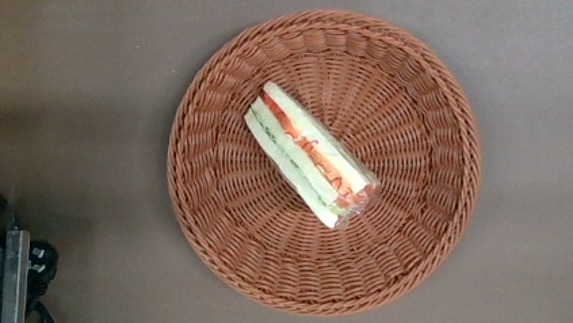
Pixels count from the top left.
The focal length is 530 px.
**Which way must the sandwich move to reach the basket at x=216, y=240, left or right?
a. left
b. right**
a

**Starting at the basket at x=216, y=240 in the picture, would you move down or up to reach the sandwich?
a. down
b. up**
b

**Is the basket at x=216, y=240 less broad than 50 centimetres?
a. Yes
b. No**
a

